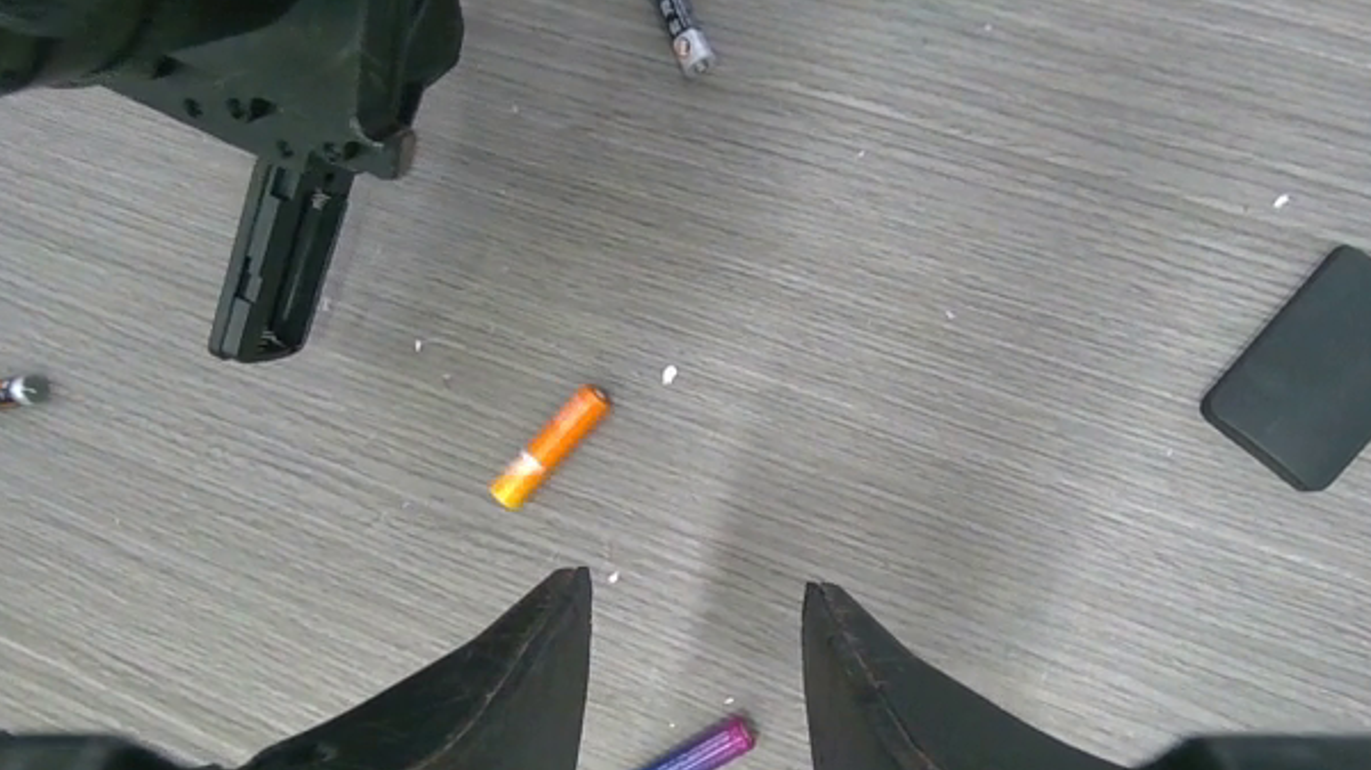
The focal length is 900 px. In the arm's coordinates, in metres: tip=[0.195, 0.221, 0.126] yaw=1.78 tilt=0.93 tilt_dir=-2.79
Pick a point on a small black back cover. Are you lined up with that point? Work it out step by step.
Small black back cover: at (1337, 362)
Spot straight below the gripper: (775, 573)
Gap right in the picture ~ 0.148 m
Gap up in the picture ~ 0.057 m
Picture right, in the arm's axes = (cos(yaw), sin(yaw)) = (cos(1.78), sin(1.78)) = (-0.208, 0.978)
Picture up, in the arm's axes = (-sin(yaw), cos(yaw)) = (-0.978, -0.208)
Move = gap right * picture right + gap up * picture up = 0.148 * (-0.208, 0.978) + 0.057 * (-0.978, -0.208) = (-0.087, 0.133) m
Goal = tip + move = (0.195, 0.221) + (-0.087, 0.133) = (0.108, 0.354) m
Length of the move = sqrt((-0.087)**2 + 0.133**2) = 0.159 m
Lined up (within 0.02 m)? 0.159 >= 0.02, so no
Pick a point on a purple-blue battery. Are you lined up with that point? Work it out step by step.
Purple-blue battery: at (730, 739)
Spot straight below the gripper: (775, 573)
Gap right in the picture ~ -0.012 m
Gap up in the picture ~ -0.047 m
Picture right, in the arm's axes = (cos(yaw), sin(yaw)) = (cos(1.78), sin(1.78)) = (-0.208, 0.978)
Picture up, in the arm's axes = (-sin(yaw), cos(yaw)) = (-0.978, -0.208)
Move = gap right * picture right + gap up * picture up = -0.012 * (-0.208, 0.978) + (-0.047) * (-0.978, -0.208) = (0.048, -0.002) m
Goal = tip + move = (0.195, 0.221) + (0.048, -0.002) = (0.243, 0.219) m
Length of the move = sqrt(0.048**2 + (-0.002)**2) = 0.048 m
Lined up (within 0.02 m)? 0.048 >= 0.02, so no
